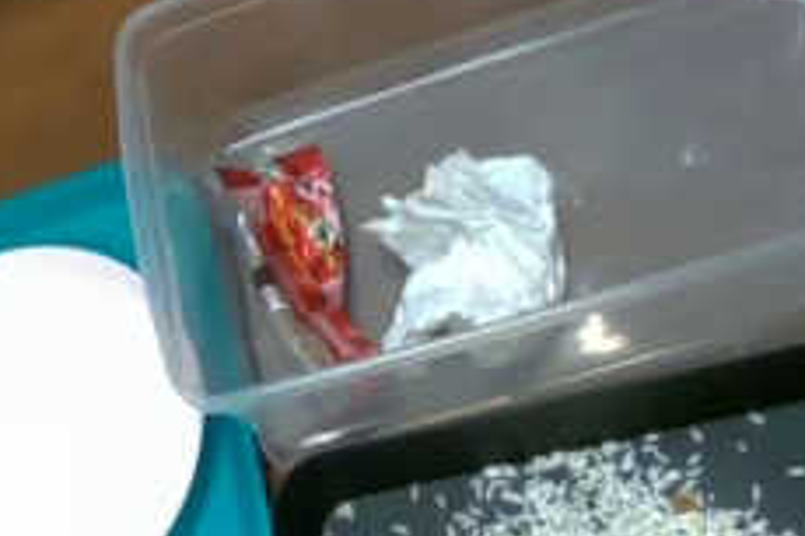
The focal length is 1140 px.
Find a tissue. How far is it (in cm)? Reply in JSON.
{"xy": [470, 229], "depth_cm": 45.7}
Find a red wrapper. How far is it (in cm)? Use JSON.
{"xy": [288, 204], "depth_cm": 51.5}
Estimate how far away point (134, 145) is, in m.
0.455
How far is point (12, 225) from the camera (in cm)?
57.5
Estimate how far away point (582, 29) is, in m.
0.522
